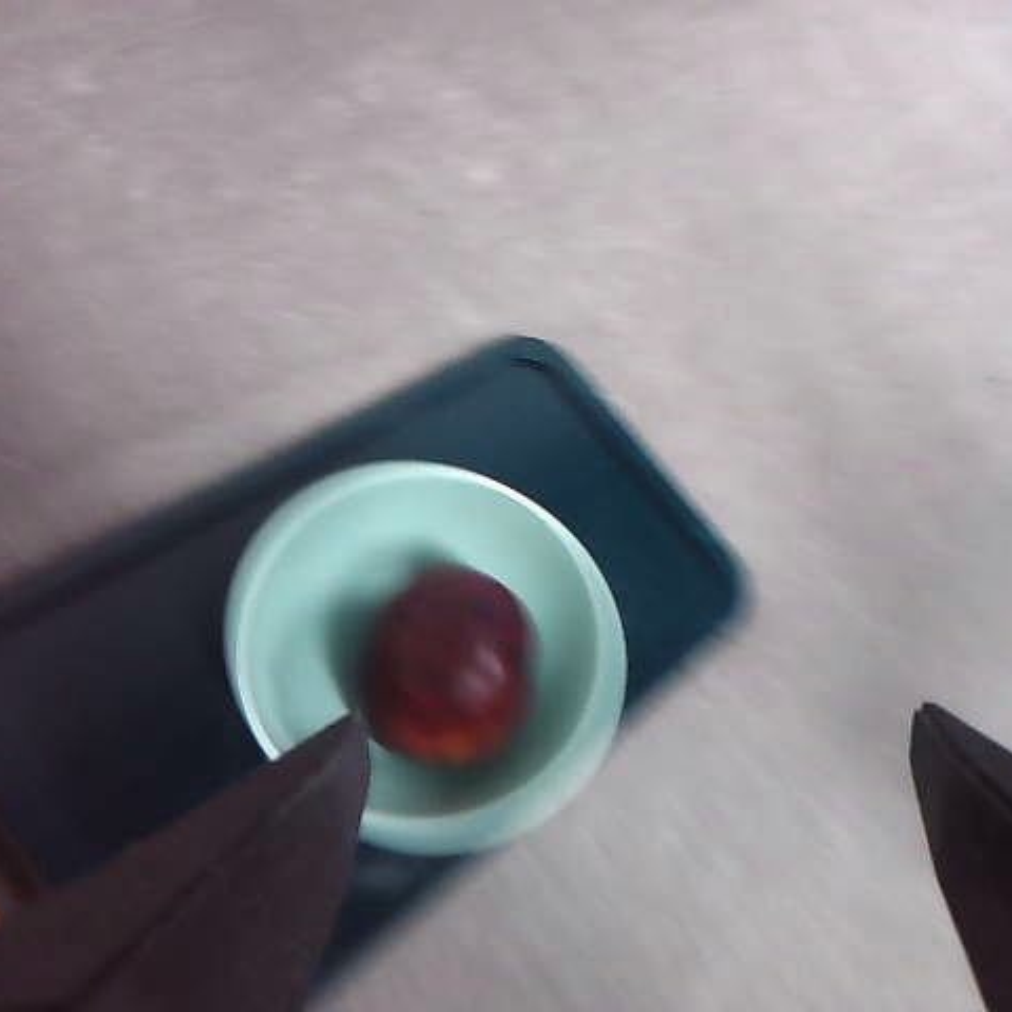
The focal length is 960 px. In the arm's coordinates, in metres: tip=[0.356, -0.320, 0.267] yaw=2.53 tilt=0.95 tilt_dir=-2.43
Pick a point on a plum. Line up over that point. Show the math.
Plum: pixel (448, 644)
Where the gripper would land: (417, 961)
Error right in the image ≈ -0.008 m, ignoring height (the point only appears right of the landing spot because of the viewpoint)
Error up in the image ≈ 0.087 m
Image right, in the arm's axes = (cos(yaw), sin(yaw)) = (cos(2.53), sin(2.53)) = (-0.819, 0.574)
Image up, in the arm's axes = (-sin(yaw), cos(yaw)) = (-0.574, -0.819)
Move = error right * image right + error up * image up = -0.008 * (-0.819, 0.574) + 0.087 * (-0.574, -0.819) = (-0.043, -0.076) m
Goal = tip + move = (0.356, -0.320) + (-0.043, -0.076) = (0.313, -0.396) m
Distance to move = sqrt((-0.043)^2 + (-0.076)^2) = 0.087 m
Lined up before moving (within 0.02 m)? 0.087 >= 0.02, so no
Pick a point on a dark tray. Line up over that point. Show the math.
Dark tray: pixel (95, 717)
Where the gripper would land: (417, 961)
Error right in the image ≈ -0.112 m
Error up in the image ≈ 0.068 m
Image right, in the arm's axes = (cos(yaw), sin(yaw)) = (cos(2.53), sin(2.53)) = (-0.819, 0.574)
Image up, in the arm's axes = (-sin(yaw), cos(yaw)) = (-0.574, -0.819)
Move = error right * image right + error up * image up = -0.112 * (-0.819, 0.574) + 0.068 * (-0.574, -0.819) = (0.053, -0.120) m
Goal = tip + move = (0.356, -0.320) + (0.053, -0.120) = (0.409, -0.440) m
Distance to move = sqrt(0.053^2 + (-0.120)^2) = 0.131 m
Lined up before moving (within 0.02 m)? 0.131 >= 0.02, so no
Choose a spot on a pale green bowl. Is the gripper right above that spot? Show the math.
Pale green bowl: pixel (348, 538)
Where the gripper would land: (417, 961)
Error right in the image ≈ -0.045 m
Error up in the image ≈ 0.131 m
Image right, in the arm's axes = (cos(yaw), sin(yaw)) = (cos(2.53), sin(2.53)) = (-0.819, 0.574)
Image up, in the arm's axes = (-sin(yaw), cos(yaw)) = (-0.574, -0.819)
Move = error right * image right + error up * image up = -0.045 * (-0.819, 0.574) + 0.131 * (-0.574, -0.819) = (-0.038, -0.133) m
Goal = tip + move = (0.356, -0.320) + (-0.038, -0.133) = (0.318, -0.453) m
Distance to move = sqrt((-0.038)^2 + (-0.133)^2) = 0.138 m
Lined up (within 0.02 m)? 0.138 >= 0.02, so no
